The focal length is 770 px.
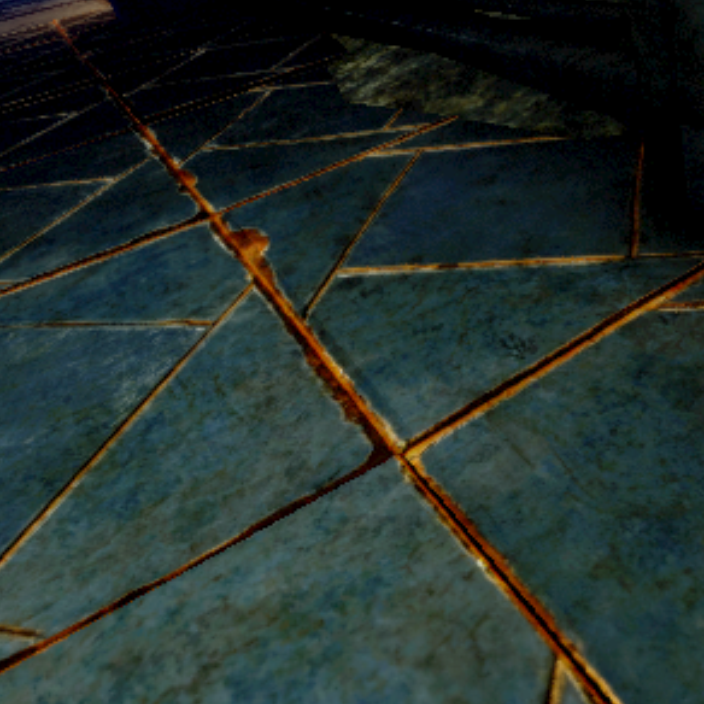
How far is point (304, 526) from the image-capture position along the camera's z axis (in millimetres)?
1007

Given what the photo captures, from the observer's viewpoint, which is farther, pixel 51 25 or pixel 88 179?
pixel 51 25

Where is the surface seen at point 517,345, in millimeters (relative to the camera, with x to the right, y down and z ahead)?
(261, -12, 1185)

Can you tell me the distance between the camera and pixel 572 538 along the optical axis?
0.88m

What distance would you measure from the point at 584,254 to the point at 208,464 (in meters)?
0.71

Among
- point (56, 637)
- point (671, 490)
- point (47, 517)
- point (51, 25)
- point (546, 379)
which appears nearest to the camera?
point (671, 490)

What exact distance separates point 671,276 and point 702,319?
0.13 metres

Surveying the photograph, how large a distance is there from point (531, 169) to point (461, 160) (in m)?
0.22

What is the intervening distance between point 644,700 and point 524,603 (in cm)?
15

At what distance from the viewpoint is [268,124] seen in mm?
2547

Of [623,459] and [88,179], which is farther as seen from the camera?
[88,179]

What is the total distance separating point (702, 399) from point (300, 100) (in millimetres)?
2065

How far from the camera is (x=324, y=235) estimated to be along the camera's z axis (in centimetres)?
172

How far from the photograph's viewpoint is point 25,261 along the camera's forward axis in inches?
81.3

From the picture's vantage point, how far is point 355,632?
2.82ft

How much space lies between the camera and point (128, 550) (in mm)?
1108

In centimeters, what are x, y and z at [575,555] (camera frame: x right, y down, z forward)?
(25, 22, 86)

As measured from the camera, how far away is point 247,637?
905 millimetres

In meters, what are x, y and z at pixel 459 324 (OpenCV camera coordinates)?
(0.18, -0.05, 1.28)

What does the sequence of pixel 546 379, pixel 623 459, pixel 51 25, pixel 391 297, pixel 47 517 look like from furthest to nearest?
pixel 51 25
pixel 391 297
pixel 47 517
pixel 546 379
pixel 623 459

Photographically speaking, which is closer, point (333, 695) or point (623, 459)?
point (333, 695)

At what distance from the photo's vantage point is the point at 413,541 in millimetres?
929

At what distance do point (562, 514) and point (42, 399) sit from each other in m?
0.97
